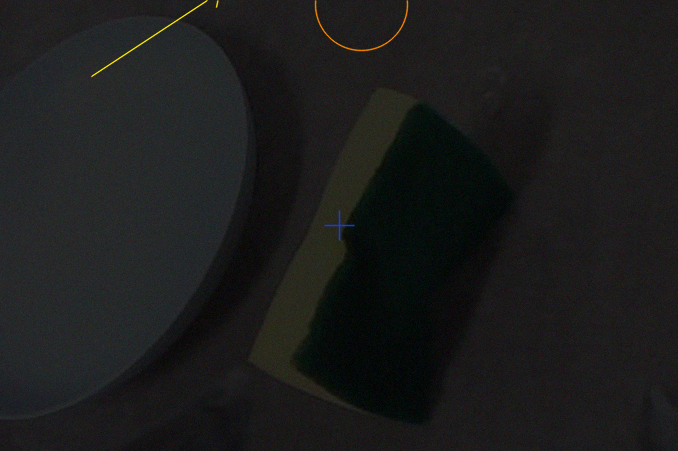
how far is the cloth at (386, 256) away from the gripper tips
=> The gap from the gripper tips to the cloth at (386, 256) is around 153 millimetres.
